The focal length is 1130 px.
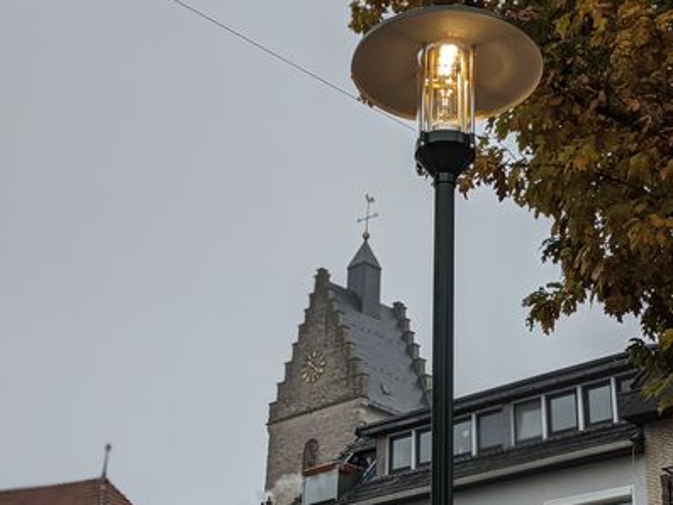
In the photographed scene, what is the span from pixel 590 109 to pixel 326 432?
56176 mm

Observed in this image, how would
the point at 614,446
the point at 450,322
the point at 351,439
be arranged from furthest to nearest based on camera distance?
1. the point at 351,439
2. the point at 614,446
3. the point at 450,322

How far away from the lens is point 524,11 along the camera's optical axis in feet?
25.3

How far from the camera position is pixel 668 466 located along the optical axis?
18626mm

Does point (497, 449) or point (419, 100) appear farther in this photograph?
point (497, 449)

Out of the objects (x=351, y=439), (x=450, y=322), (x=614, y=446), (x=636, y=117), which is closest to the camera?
(x=450, y=322)

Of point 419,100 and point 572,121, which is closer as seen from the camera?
point 419,100

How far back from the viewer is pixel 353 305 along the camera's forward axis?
224 feet

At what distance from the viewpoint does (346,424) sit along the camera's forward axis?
202 feet

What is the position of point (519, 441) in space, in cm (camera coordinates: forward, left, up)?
(2242, -366, -378)

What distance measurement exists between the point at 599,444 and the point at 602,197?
43.8 feet

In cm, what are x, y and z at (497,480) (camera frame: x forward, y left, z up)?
(2141, -308, -435)

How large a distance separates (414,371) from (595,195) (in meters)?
61.7

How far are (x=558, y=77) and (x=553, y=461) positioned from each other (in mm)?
13886

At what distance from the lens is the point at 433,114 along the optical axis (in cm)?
549

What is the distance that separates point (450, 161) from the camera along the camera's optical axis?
537 centimetres

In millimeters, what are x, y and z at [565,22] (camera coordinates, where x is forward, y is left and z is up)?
(7445, -1500, 1504)

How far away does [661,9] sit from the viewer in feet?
25.1

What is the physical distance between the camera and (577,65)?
7.73m

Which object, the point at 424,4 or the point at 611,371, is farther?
the point at 611,371

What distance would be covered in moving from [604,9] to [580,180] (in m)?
1.10

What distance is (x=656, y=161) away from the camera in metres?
7.03

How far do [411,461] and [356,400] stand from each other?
122 ft
